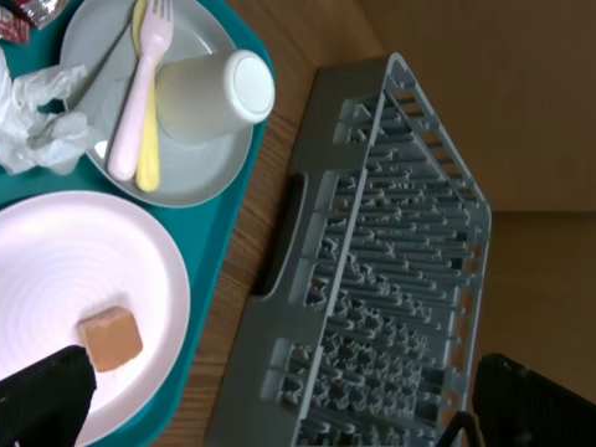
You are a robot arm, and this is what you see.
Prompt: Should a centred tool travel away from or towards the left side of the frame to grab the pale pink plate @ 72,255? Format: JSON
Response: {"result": "towards"}

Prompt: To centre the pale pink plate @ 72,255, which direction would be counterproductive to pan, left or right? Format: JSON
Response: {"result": "right"}

